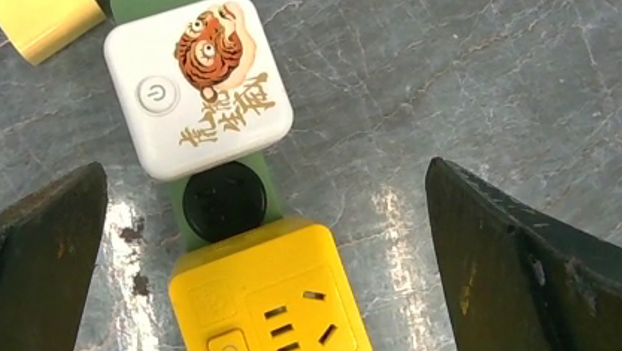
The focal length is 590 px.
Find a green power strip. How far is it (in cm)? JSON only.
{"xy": [234, 199], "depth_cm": 25.8}
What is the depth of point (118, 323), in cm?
27.5
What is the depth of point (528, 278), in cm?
9.1
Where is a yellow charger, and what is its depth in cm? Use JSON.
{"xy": [38, 12], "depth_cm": 26.5}
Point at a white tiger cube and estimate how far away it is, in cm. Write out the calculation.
Pixel: (197, 103)
Edge pixels: (174, 9), (224, 161)
Span in pixels = √((224 - 174)² + (161 - 9)²) = 160 px
Physical span ≈ 5.6 cm
Distance from the camera = focal length × physical span / span in pixels = 590 × 5.6 / 160 = 20.6 cm
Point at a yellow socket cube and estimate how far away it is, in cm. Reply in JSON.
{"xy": [272, 350], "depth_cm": 19.4}
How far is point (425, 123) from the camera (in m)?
0.30
